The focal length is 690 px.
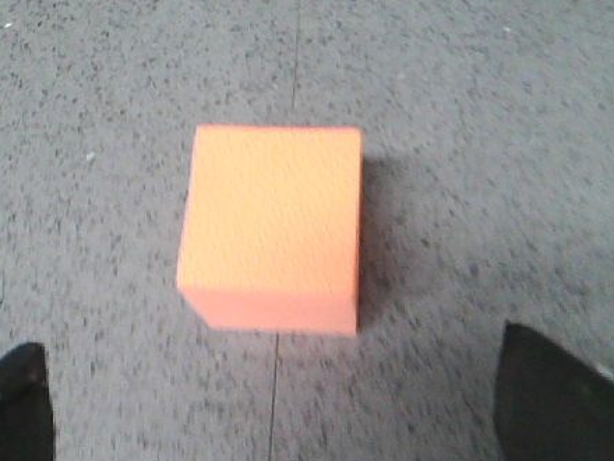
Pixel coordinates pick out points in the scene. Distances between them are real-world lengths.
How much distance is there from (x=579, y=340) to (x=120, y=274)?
187 millimetres

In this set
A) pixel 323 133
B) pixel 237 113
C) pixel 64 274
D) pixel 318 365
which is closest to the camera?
pixel 323 133

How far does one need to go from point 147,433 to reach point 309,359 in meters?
0.070

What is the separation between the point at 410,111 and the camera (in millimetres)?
314

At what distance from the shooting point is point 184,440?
0.888ft

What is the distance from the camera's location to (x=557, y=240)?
0.288 metres

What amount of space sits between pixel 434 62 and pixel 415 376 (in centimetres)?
14.4

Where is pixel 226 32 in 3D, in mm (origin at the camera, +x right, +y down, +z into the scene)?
(-40, -99, 338)

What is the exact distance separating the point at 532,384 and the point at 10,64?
1.052 feet

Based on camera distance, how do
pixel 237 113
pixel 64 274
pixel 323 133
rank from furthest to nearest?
pixel 237 113, pixel 64 274, pixel 323 133

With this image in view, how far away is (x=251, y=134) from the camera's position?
0.247 m

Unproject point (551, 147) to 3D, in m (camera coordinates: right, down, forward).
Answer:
(0.104, -0.036, 0.302)

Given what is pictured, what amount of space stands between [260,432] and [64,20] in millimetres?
231

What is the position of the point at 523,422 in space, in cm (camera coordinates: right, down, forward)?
(3.2, 2.8, 10.7)

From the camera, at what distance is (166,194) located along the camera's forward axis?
1.014 ft

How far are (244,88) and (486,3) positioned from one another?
0.122m

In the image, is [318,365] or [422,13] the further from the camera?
[422,13]

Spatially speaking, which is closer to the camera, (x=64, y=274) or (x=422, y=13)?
(x=64, y=274)

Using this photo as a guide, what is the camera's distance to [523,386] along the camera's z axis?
0.106 meters

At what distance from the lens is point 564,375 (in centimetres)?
9.7

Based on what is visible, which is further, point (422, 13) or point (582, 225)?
point (422, 13)

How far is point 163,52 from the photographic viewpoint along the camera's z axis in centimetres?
33.7

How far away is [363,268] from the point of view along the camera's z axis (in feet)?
0.951
